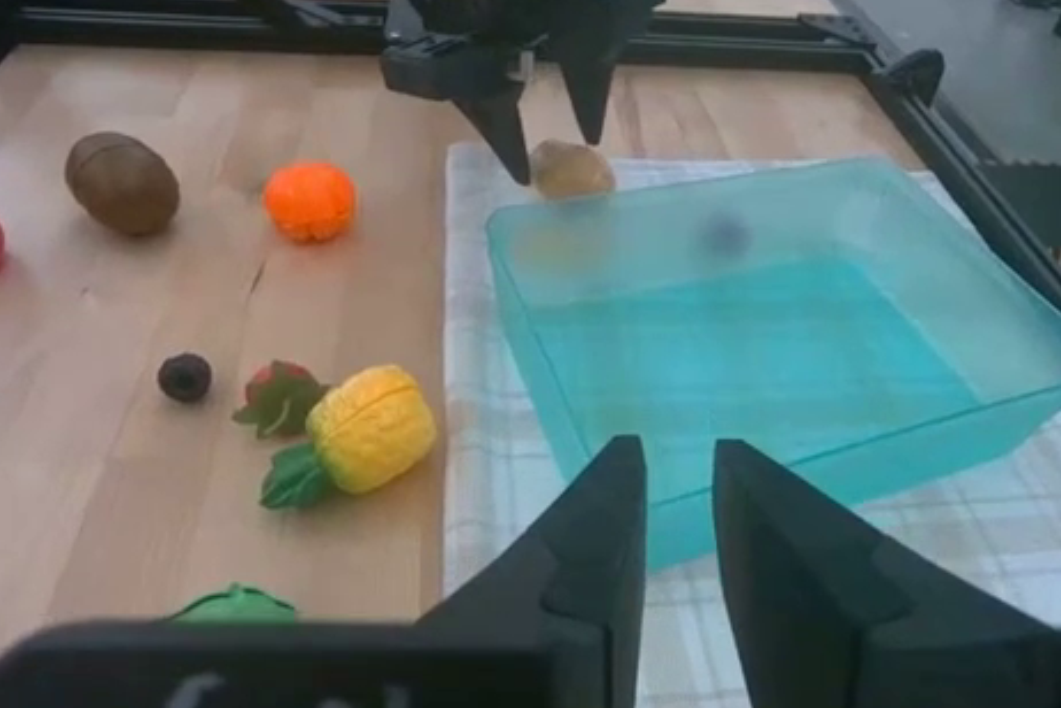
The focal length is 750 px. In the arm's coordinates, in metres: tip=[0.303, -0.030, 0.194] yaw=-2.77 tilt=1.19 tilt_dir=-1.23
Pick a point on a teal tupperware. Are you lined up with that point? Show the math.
Teal tupperware: pixel (777, 309)
Where the gripper would land if lowered vertically: below the picture
Error right in the picture ~ 0.111 m
Error up in the picture ~ 0.284 m
Picture right, in the arm's axes = (cos(yaw), sin(yaw)) = (cos(-2.77), sin(-2.77)) = (-0.932, -0.363)
Picture up, in the arm's axes = (-sin(yaw), cos(yaw)) = (0.363, -0.932)
Move = error right * picture right + error up * picture up = 0.111 * (-0.932, -0.363) + 0.284 * (0.363, -0.932) = (0.000, -0.305) m
Target = tip + move = (0.303, -0.030) + (0.000, -0.305) = (0.303, -0.335) m
Distance to move = sqrt(0.000**2 + (-0.305)**2) = 0.305 m
Lined up (within 0.02 m)? 0.305 >= 0.02, so no
